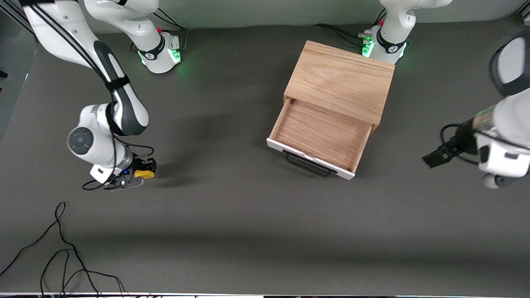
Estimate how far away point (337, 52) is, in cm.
100.8
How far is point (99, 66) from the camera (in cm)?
66.9
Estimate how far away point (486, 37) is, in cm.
126.4
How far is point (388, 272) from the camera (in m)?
0.936
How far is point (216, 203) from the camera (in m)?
1.048
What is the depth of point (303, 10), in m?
1.262
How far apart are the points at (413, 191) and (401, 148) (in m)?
0.177
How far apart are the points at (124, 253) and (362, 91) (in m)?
1.041
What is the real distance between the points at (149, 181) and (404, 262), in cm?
99.2
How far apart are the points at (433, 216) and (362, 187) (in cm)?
26.6
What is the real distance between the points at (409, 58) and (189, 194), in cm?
114.3
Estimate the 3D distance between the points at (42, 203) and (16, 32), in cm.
237.7
